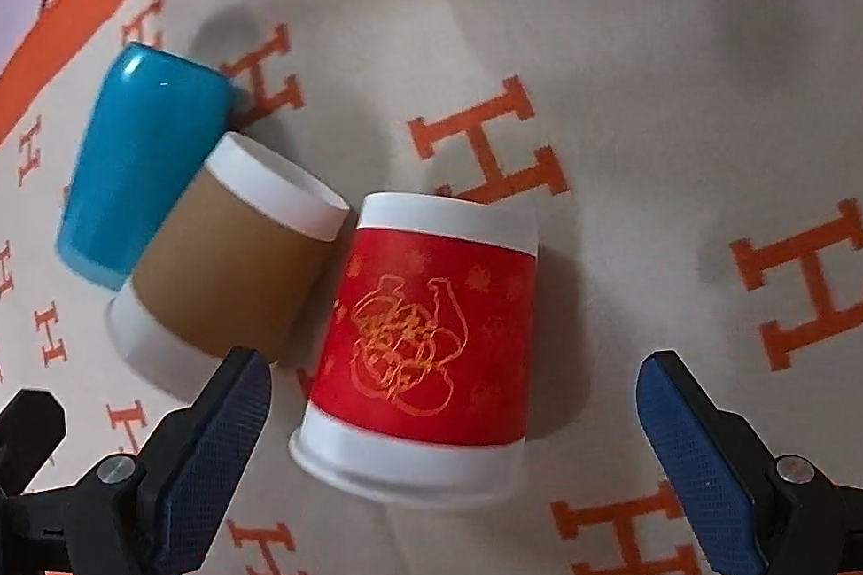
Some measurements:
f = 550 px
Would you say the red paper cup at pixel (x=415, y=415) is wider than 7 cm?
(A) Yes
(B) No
B
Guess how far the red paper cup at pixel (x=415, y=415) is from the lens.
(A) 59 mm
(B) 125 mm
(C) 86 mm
B
